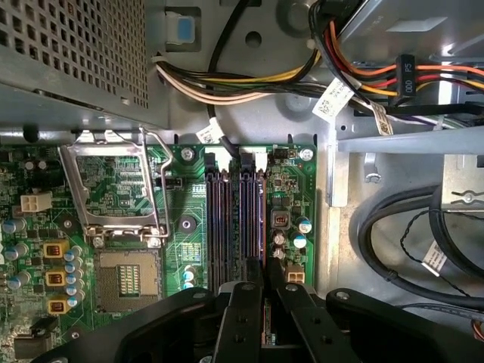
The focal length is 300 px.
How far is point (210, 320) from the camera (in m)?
0.11
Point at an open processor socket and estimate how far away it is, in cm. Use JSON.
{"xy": [125, 280], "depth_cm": 19.0}
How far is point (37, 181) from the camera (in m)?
0.18
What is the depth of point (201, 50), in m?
0.18
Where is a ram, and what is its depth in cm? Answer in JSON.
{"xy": [262, 228], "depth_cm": 17.4}
